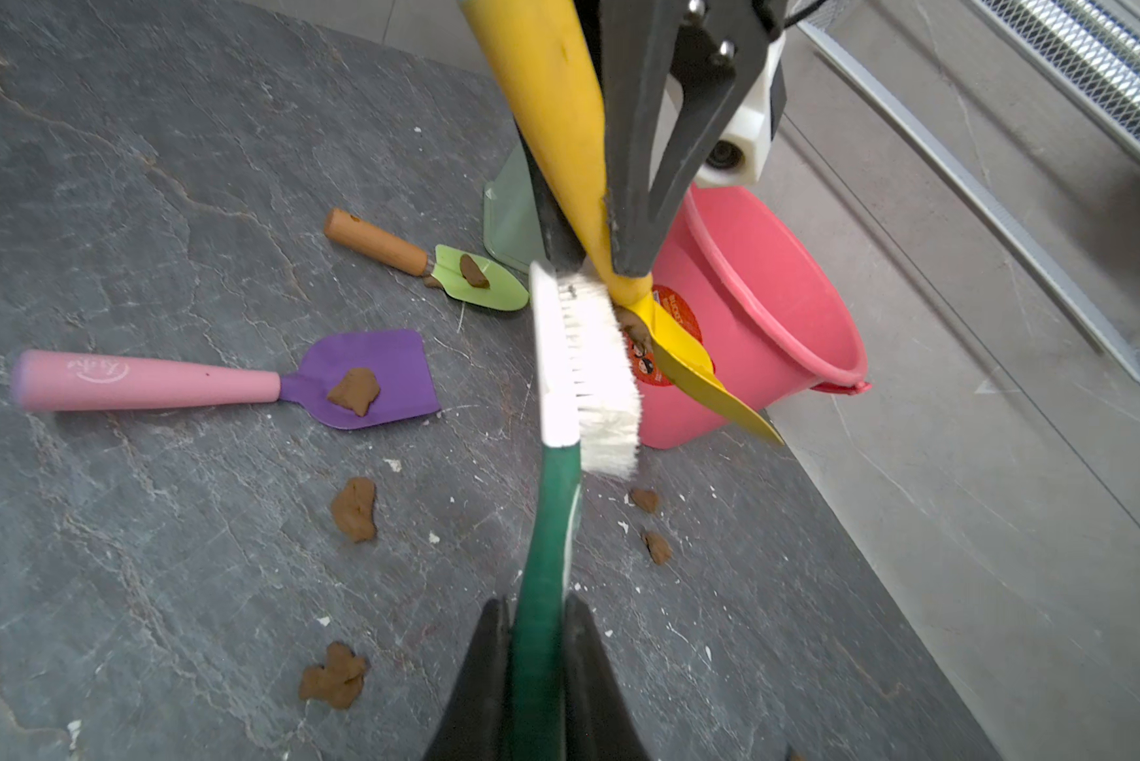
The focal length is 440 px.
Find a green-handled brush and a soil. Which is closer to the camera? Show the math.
Green-handled brush: pixel (589, 396), depth ~ 11.6 cm
Soil: pixel (333, 683), depth ~ 21.1 cm
Compare the depths: 11.6 < 21.1
Closer: green-handled brush
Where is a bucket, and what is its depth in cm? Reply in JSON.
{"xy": [782, 301], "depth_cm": 43.7}
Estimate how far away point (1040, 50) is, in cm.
41.1
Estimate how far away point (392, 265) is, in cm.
36.5
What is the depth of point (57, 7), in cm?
32.3
